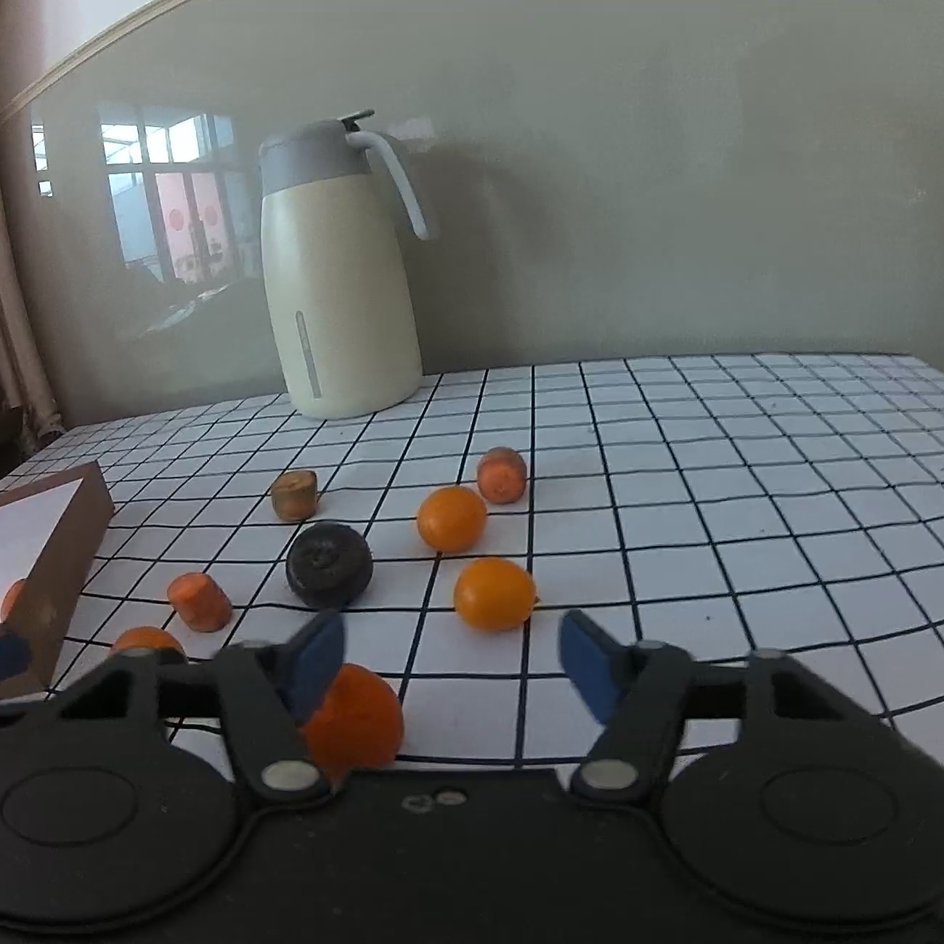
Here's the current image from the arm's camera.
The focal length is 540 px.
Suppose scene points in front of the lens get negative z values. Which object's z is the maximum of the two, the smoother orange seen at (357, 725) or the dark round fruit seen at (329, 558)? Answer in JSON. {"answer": "the smoother orange"}
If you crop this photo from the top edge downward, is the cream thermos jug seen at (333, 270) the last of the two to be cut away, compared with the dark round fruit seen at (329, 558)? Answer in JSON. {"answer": "no"}
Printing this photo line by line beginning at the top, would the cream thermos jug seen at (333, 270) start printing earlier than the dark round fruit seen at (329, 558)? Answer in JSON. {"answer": "yes"}
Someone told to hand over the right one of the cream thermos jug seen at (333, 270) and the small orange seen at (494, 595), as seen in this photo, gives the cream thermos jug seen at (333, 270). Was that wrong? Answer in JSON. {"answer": "yes"}
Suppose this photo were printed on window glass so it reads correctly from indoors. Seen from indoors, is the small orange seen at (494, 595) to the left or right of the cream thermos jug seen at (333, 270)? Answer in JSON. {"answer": "right"}
